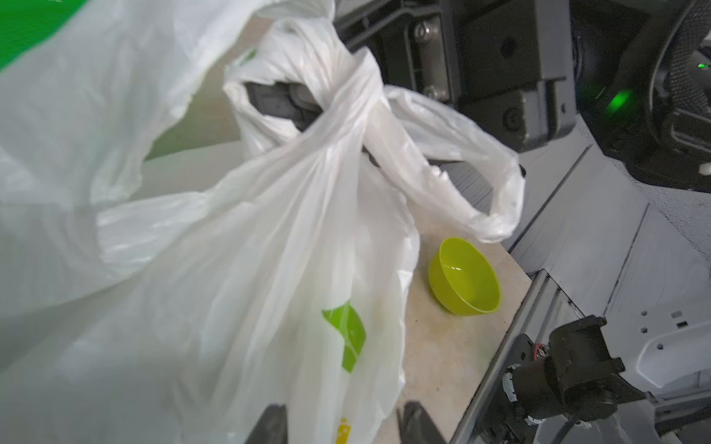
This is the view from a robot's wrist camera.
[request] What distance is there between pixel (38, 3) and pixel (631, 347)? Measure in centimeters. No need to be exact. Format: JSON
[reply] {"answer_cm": 73}
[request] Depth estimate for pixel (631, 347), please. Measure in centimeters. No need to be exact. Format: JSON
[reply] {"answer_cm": 36}
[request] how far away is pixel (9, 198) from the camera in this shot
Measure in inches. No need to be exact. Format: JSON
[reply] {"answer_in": 4}
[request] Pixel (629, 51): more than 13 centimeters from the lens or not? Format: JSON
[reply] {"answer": true}
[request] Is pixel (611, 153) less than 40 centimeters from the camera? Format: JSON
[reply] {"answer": true}
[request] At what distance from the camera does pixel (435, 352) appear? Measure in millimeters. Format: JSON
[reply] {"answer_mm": 457}
